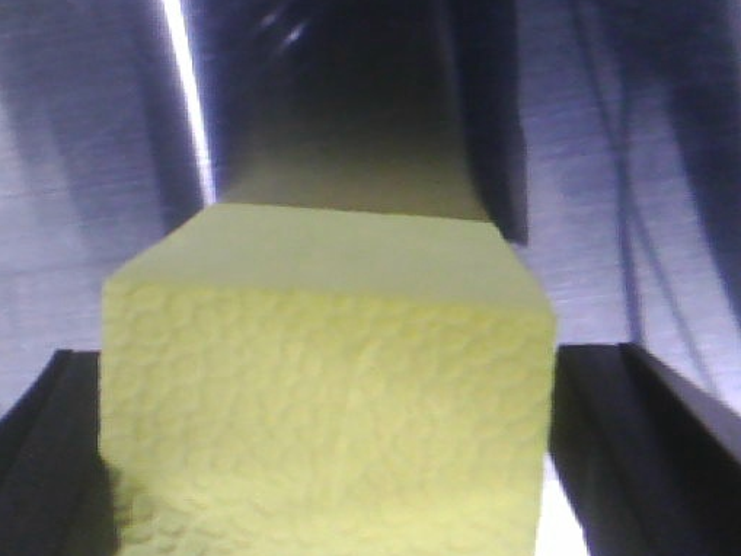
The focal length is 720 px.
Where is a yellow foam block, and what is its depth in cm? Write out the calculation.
Position in the image: (325, 379)
Edges: (101, 390), (549, 390)
Apparent size = 549 - 101 = 448 px
True size ≈ 5.6 cm
Depth = focal length * true size / apparent size = 720 * 5.6 / 448 = 9.0 cm
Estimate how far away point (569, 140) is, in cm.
13.8
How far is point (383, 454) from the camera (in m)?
0.089
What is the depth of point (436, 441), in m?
0.089
